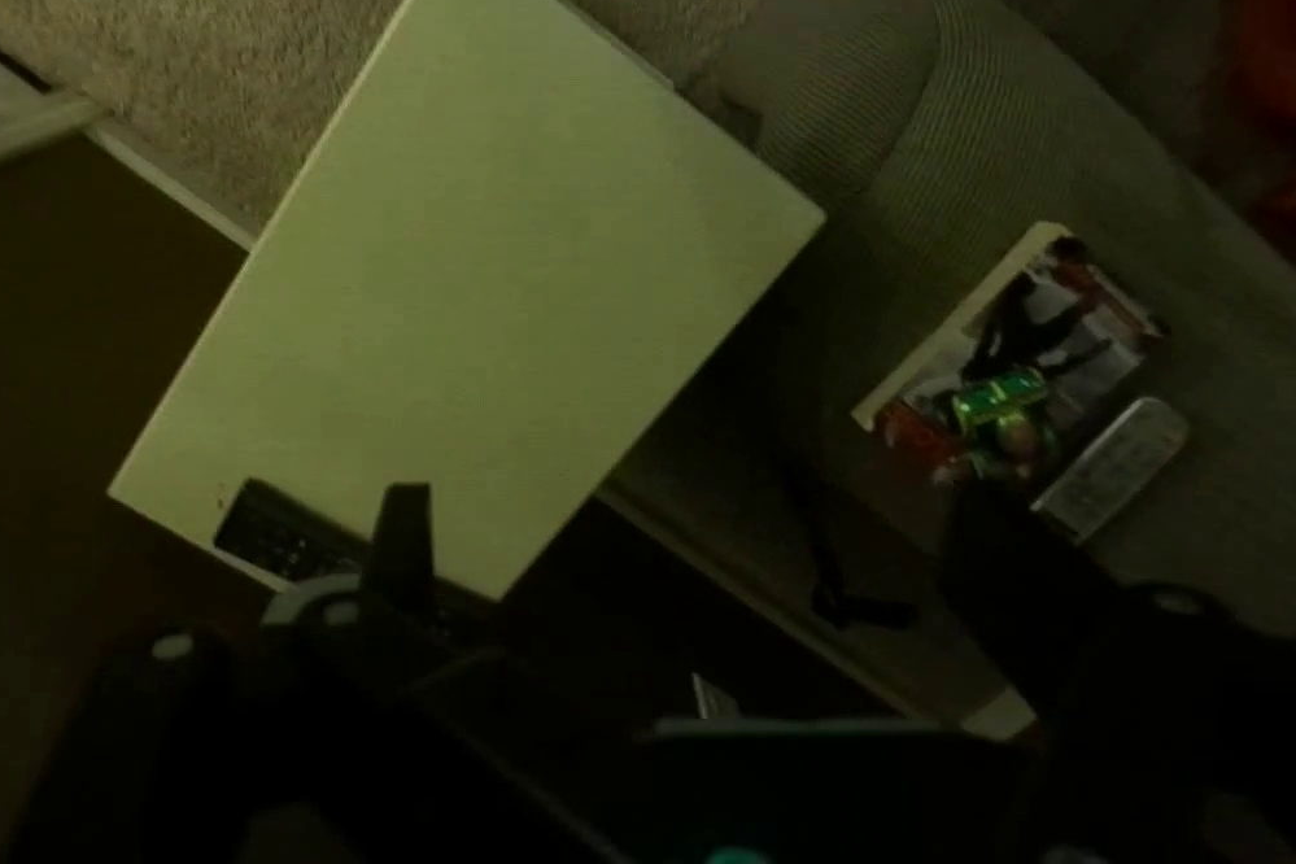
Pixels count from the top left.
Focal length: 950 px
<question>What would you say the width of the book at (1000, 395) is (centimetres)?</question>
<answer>16.8 cm</answer>
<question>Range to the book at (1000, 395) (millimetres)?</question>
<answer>610 mm</answer>
